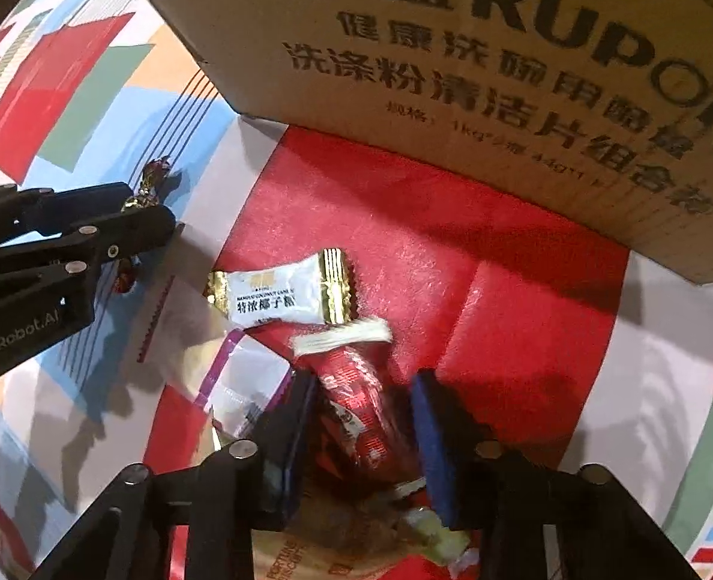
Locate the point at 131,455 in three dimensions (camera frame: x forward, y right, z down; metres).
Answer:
(0.140, -0.108, 0.079)

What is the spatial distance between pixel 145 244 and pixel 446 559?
0.558 feet

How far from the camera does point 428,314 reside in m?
0.130

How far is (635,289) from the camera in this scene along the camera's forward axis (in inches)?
4.65

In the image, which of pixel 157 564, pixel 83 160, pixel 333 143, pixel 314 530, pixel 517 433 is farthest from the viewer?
pixel 83 160

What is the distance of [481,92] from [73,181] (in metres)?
0.232

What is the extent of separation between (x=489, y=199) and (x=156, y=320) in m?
0.143

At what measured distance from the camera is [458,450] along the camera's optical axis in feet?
0.256

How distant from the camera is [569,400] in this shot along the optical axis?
117mm

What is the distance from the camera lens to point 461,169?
5.08 inches

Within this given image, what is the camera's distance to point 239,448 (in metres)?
0.078

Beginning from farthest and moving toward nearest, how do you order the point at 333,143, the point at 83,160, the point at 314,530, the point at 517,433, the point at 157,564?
the point at 83,160 → the point at 333,143 → the point at 517,433 → the point at 314,530 → the point at 157,564

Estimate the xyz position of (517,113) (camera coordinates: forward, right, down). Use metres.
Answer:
(0.081, 0.041, -0.045)

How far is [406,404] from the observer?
0.122 meters

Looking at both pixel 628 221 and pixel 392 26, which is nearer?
pixel 392 26

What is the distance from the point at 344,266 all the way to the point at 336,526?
0.285 feet

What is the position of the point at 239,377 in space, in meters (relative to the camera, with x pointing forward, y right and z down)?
(0.124, -0.041, 0.031)

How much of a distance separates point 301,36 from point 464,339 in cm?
11.1

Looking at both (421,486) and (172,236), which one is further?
(172,236)

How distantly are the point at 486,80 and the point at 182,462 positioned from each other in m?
0.175

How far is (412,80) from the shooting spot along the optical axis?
0.088m

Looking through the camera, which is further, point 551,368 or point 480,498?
point 551,368

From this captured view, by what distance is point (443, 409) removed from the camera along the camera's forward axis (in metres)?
0.095
